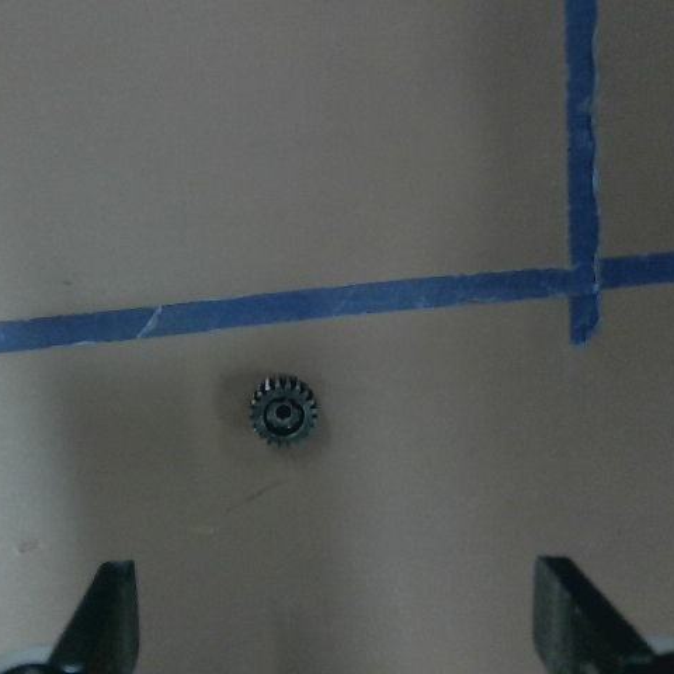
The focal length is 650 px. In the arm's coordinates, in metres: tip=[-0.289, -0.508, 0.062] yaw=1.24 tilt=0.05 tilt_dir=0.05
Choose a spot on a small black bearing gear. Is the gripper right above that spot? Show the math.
Small black bearing gear: pixel (282, 413)
Going straight down, the gripper lands at: (315, 482)
Gap right in the picture ≈ -0.011 m
Gap up in the picture ≈ 0.025 m
Picture right, in the arm's axes = (cos(yaw), sin(yaw)) = (cos(1.24), sin(1.24)) = (0.325, 0.946)
Picture up, in the arm's axes = (-sin(yaw), cos(yaw)) = (-0.946, 0.325)
Move = gap right × picture right + gap up × picture up = -0.011 × (0.325, 0.946) + 0.025 × (-0.946, 0.325) = (-0.027, -0.002) m
Goal = tip + move = (-0.289, -0.508) + (-0.027, -0.002) = (-0.316, -0.510) m
Distance to move = √((-0.027)² + (-0.002)²) = 0.027 m
Lined up (within 0.02 m)? 0.027 ≥ 0.02, so no
